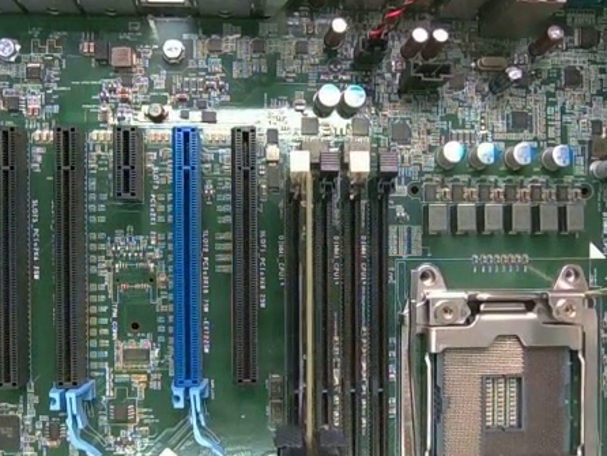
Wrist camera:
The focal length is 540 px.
### Let me know whether the surface at (189,301) is farther from the camera than 90 millimetres.
A) No
B) Yes
B) Yes

### Let me know the depth of the empty processor socket @ (502,399).
A) 643 millimetres
B) 198 millimetres
C) 357 millimetres
D) 1159 millimetres
B) 198 millimetres

### Looking at this photo, what's the depth of the surface at (438,301)?
A) 39 millimetres
B) 114 millimetres
C) 197 millimetres
D) 67 millimetres
C) 197 millimetres

### What's the range from the camera to the green motherboard @ (143,270)?
A) 799 millimetres
B) 189 millimetres
C) 389 millimetres
D) 1643 millimetres
B) 189 millimetres

### Q: distance between the empty processor socket @ (502,399) and the green motherboard @ (143,270)?
A) 198 millimetres
B) 140 millimetres
B) 140 millimetres

### I want to know how far the surface at (68,127) is from the camera.
A) 17 millimetres
B) 38 millimetres
C) 84 millimetres
D) 183 millimetres
D) 183 millimetres

### Determine whether the surface at (189,17) is located at a distance greater than 100 millimetres from the camera.
A) No
B) Yes
B) Yes

